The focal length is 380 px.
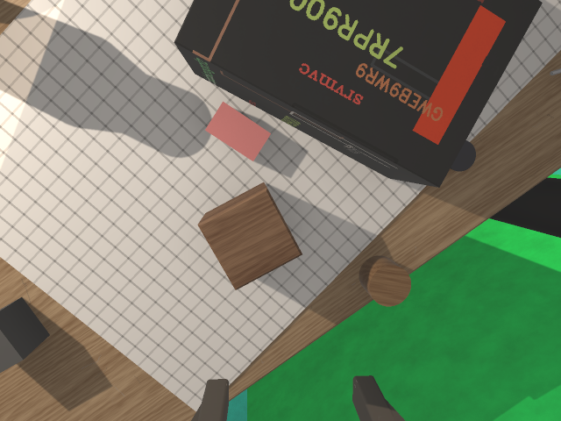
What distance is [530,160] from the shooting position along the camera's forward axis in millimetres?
288

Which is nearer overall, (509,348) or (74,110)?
(74,110)

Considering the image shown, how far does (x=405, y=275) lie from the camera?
0.265 m

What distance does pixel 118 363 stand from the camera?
0.929 ft

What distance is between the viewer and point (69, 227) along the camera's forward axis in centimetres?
26.4

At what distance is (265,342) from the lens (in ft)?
0.948

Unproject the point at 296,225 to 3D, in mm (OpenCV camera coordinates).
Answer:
(12, 11, 278)

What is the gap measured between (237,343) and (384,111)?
19.6 centimetres

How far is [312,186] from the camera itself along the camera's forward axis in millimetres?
274

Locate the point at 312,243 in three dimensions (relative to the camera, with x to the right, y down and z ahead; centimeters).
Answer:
(2.4, 2.4, 28.1)

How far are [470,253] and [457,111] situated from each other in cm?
80.1

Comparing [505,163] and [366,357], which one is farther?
[366,357]

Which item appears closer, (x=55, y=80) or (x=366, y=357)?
(x=55, y=80)

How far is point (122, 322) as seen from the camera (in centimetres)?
27.7

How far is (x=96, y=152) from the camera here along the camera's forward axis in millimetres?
258

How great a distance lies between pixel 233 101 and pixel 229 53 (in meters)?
0.077

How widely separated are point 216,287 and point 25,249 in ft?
0.436
